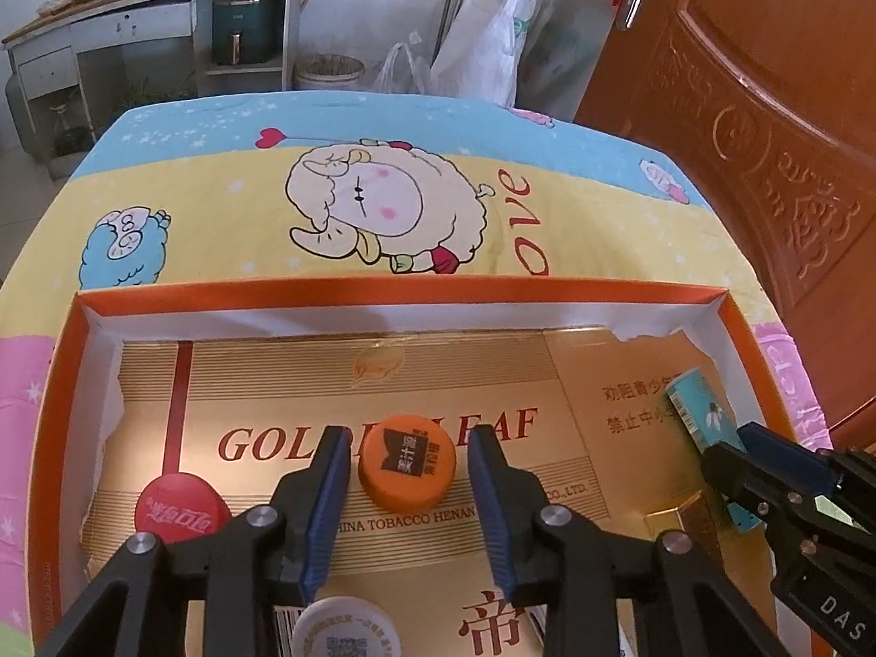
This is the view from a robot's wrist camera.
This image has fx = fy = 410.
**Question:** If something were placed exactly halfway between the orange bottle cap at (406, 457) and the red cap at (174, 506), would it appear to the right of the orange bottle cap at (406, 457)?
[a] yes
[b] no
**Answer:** [b] no

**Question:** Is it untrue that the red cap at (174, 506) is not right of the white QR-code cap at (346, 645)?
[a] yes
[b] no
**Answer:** [b] no

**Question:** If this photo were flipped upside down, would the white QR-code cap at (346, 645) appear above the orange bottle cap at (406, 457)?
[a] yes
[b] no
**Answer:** [a] yes

